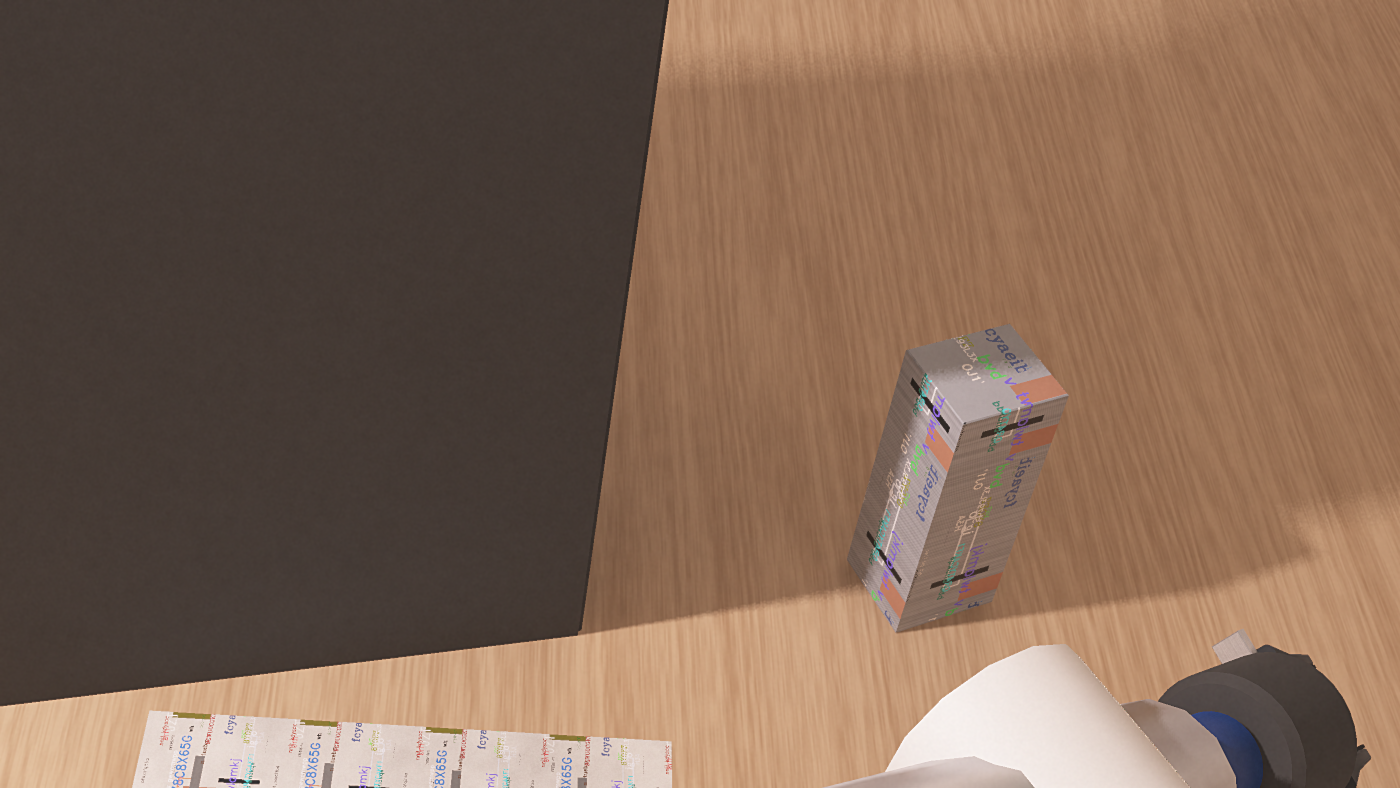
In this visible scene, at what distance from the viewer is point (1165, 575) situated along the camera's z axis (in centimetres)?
125.6

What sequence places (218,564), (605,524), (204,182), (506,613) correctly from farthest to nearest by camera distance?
(605,524), (506,613), (218,564), (204,182)

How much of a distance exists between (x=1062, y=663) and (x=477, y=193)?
0.359 m

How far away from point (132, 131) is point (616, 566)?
0.479 m

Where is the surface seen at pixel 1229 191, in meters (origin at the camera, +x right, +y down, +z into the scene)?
(0.435, -0.166, 1.570)

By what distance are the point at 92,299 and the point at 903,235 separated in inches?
29.14

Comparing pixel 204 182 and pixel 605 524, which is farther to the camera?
pixel 605 524

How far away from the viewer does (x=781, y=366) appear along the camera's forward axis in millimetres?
1351

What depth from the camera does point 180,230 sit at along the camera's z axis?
866 mm

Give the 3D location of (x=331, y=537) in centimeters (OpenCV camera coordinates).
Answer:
(-20.0, 7.8, 103.9)

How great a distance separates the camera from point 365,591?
1078 mm

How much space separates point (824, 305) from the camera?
140.3cm

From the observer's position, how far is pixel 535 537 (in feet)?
3.550

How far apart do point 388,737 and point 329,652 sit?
0.206ft

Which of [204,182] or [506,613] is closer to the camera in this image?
[204,182]

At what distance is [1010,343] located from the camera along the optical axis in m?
1.114

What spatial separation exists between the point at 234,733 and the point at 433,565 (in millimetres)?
147

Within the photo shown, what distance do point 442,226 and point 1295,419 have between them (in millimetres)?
737

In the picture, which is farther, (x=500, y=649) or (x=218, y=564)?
(x=500, y=649)

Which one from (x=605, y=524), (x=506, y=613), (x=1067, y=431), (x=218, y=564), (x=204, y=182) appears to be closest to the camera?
(x=204, y=182)

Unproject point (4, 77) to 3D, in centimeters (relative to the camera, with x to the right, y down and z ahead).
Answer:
(-28.6, -13.0, 78.7)

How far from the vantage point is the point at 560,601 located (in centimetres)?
113.0

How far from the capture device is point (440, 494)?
3.400 feet
